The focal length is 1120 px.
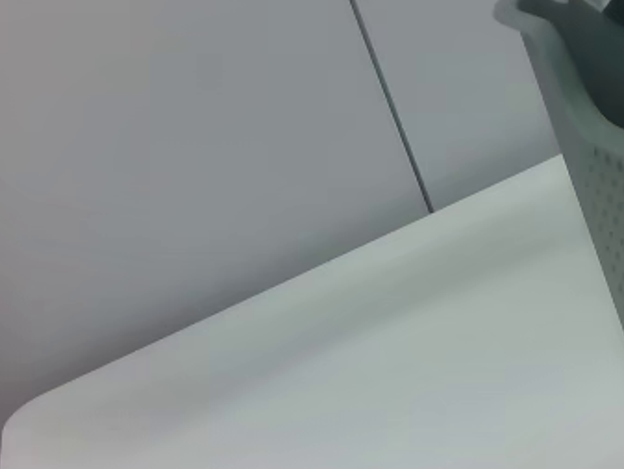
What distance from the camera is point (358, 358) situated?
640 mm

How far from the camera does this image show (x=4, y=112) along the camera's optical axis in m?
0.736

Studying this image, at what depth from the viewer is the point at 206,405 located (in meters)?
0.663

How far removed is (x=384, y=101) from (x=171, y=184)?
157 mm

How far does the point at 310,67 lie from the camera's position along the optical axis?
0.764 m

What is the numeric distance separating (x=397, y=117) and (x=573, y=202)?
149 millimetres

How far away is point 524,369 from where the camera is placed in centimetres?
56.3

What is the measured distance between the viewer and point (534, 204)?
0.726 m

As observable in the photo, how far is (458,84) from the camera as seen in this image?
79.0 centimetres

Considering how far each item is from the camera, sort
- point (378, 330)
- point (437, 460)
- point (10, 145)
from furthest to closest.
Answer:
point (10, 145) > point (378, 330) > point (437, 460)

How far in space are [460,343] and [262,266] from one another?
231mm

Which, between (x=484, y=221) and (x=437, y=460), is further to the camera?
(x=484, y=221)

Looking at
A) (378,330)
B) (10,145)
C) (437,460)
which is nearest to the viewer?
(437,460)

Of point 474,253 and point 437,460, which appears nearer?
point 437,460

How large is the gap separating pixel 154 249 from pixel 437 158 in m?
0.210

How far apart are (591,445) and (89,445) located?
31.8cm

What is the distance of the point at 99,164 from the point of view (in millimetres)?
759

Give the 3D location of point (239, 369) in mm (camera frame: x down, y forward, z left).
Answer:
(83, 686, 44)

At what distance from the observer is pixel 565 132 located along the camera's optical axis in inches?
17.33

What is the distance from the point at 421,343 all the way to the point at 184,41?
0.262m

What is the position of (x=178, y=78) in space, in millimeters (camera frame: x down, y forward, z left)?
(-102, 749, 87)

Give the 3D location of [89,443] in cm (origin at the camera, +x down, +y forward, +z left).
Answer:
(12.5, 67.9, 13.2)

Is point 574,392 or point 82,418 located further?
point 82,418
